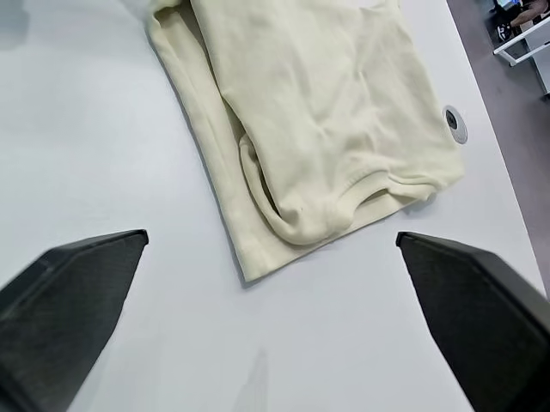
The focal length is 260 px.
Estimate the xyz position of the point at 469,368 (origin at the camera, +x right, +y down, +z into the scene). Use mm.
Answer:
(48, 36, 64)

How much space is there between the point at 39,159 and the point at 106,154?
0.030 meters

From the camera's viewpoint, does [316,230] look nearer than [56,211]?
No

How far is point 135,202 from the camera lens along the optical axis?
0.489 feet

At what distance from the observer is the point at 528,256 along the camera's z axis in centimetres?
40.4

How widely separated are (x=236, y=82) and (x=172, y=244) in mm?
122

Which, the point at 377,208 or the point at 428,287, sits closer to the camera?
the point at 428,287

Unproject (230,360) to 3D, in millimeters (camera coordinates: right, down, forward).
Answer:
(-26, 83, 156)

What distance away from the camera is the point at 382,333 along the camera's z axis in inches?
8.89

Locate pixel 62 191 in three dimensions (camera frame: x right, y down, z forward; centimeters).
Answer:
(-10.8, -1.5, 13.2)

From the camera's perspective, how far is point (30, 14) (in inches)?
5.60

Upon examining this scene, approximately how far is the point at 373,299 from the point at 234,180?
6.21 inches

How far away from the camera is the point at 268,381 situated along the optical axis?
16.6cm

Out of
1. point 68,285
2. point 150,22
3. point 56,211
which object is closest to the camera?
point 68,285

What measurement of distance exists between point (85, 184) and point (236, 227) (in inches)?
3.42

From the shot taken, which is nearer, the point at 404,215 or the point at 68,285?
the point at 68,285

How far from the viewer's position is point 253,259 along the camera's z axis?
6.96 inches

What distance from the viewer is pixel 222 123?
0.186 meters

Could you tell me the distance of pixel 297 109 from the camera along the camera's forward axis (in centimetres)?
20.6

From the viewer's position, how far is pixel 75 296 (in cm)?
6.3

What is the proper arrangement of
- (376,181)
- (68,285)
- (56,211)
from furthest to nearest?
(376,181), (56,211), (68,285)

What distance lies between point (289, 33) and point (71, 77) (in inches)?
6.31

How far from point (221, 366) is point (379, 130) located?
25.3 centimetres
